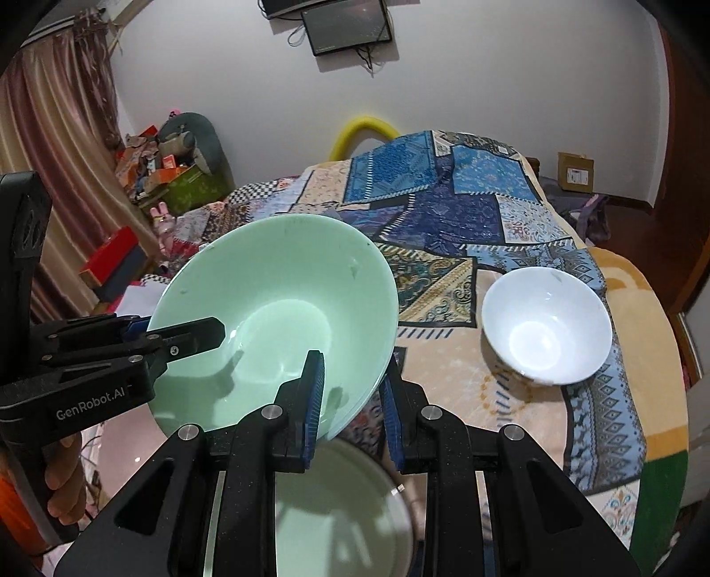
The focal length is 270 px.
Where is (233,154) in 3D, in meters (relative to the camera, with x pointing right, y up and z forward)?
(-0.736, 0.913, 1.512)

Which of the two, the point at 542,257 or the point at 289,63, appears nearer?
the point at 542,257

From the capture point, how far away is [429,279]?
1.040ft

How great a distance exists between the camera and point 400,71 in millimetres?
1023

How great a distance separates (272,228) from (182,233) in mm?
943

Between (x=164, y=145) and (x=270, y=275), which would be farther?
(x=164, y=145)

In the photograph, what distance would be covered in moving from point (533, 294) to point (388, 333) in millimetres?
240

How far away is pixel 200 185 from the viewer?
1.41 meters

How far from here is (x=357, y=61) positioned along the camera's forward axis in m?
1.02

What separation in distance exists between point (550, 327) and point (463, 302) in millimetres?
110

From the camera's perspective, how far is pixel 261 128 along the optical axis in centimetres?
136.4

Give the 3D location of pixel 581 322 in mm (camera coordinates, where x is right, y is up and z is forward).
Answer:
(247, -29, 210)

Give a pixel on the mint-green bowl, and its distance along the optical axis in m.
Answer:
[275, 320], 0.178 m

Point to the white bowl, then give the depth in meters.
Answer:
(548, 326), 0.243 meters

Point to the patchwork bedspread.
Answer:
(448, 209)

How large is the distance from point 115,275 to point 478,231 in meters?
1.19

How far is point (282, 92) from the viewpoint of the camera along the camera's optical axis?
1193 mm

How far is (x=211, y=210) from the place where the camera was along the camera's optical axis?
962mm

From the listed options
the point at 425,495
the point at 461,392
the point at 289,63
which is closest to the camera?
the point at 425,495

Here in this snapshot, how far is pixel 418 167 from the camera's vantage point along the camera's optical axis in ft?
2.02
